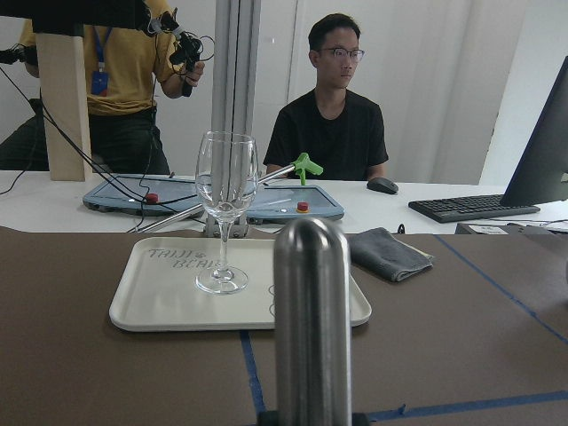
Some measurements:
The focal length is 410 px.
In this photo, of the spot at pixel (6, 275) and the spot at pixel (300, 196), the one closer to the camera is the spot at pixel (6, 275).
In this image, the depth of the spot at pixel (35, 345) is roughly 410 millimeters.
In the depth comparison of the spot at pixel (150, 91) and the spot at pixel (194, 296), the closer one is the spot at pixel (194, 296).
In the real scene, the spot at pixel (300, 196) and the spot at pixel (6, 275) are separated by 784 millimeters, point to point.
